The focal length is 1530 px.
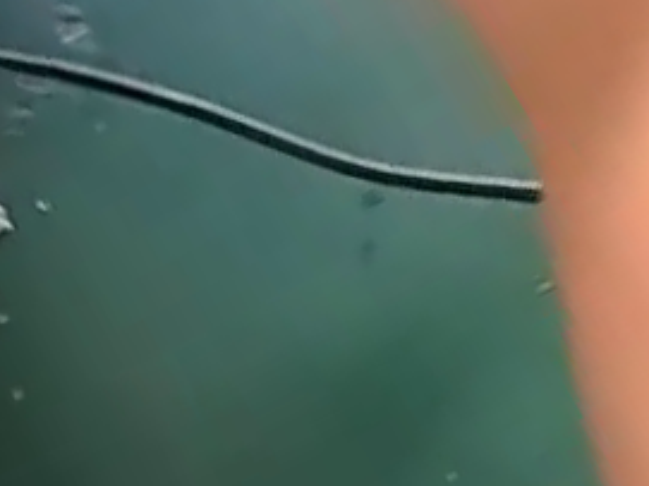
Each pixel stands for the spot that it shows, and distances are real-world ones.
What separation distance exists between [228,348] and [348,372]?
26 millimetres

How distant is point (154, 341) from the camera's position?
1.088 ft

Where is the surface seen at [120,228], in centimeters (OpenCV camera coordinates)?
(-4.4, -0.3, 33.4)

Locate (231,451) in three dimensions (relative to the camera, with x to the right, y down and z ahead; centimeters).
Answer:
(-2.0, 4.5, 33.0)

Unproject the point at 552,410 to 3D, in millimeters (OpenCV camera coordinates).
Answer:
(48, 35, 335)

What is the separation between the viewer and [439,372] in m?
0.34

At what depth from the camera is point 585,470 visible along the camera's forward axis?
33.2 cm

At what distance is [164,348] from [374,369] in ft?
0.15

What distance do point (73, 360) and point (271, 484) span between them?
0.05 metres

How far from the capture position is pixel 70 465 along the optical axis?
322mm

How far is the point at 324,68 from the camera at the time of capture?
0.35 meters

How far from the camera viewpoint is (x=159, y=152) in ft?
1.11

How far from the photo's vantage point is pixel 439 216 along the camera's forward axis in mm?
340

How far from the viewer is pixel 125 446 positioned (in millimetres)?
325

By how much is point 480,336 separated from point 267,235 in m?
0.05

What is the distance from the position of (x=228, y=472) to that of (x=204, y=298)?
3.8cm

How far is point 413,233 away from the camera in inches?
13.41

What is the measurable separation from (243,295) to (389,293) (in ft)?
0.10
